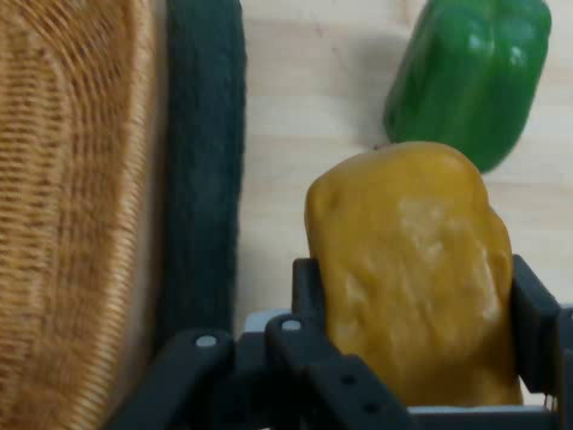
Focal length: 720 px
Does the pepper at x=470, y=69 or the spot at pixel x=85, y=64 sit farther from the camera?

the spot at pixel x=85, y=64

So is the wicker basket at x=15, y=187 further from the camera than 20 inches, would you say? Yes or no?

no

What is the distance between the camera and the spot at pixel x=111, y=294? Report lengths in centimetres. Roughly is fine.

26 centimetres

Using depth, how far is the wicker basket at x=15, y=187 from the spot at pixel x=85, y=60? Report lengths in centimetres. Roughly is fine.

7 centimetres

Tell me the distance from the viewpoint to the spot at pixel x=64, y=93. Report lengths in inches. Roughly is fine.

14 inches

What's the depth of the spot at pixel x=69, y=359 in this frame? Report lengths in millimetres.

305 millimetres

